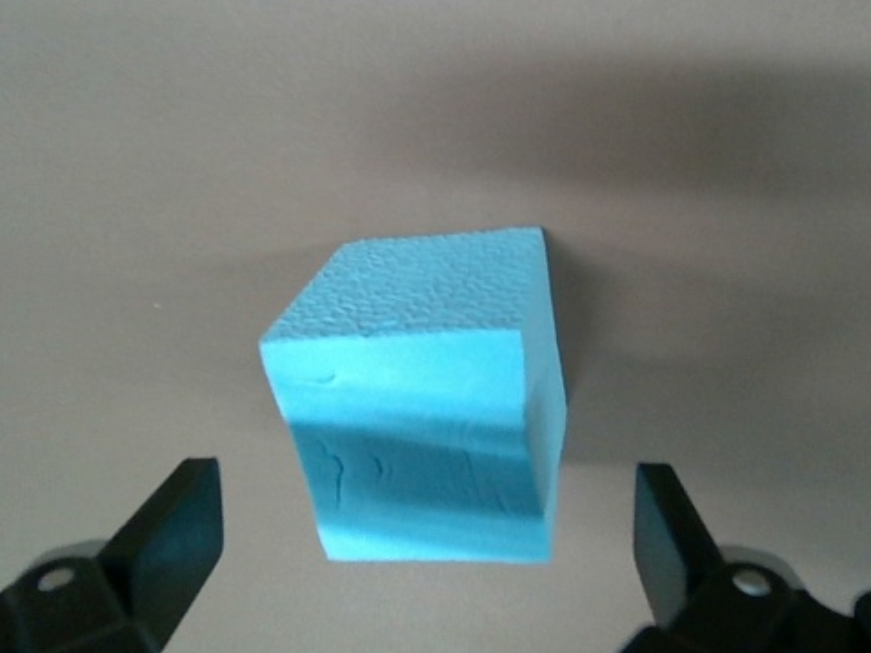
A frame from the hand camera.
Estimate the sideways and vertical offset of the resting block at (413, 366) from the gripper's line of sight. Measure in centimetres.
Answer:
Left 0.5 centimetres, up 2.7 centimetres.
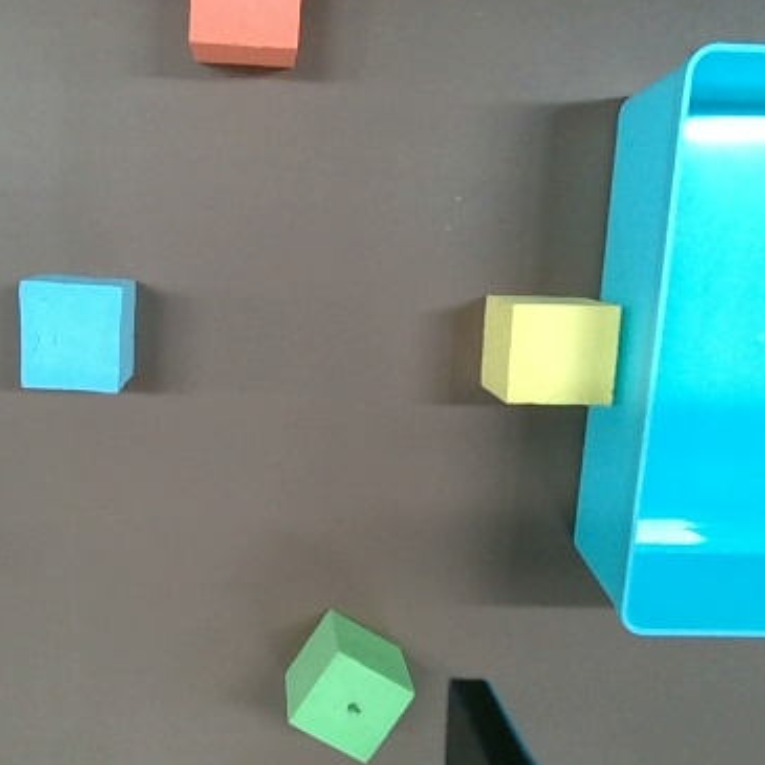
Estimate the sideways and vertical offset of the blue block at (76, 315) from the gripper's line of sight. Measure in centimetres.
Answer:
Left 9.8 centimetres, up 7.3 centimetres.
